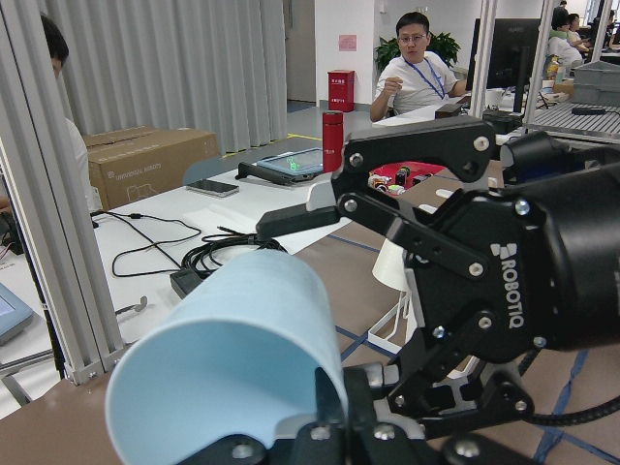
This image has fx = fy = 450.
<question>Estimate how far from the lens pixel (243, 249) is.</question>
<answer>Roughly 102 cm</answer>
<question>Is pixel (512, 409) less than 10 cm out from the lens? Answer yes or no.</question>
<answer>No</answer>
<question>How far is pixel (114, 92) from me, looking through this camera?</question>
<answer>Roughly 347 cm</answer>
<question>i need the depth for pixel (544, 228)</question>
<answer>Roughly 17 cm</answer>
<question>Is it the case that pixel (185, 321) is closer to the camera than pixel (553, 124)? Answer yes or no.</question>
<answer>Yes</answer>
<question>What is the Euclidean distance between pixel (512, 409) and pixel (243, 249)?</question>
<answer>Roughly 86 cm</answer>
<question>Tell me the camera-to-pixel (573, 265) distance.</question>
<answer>Roughly 16 cm</answer>
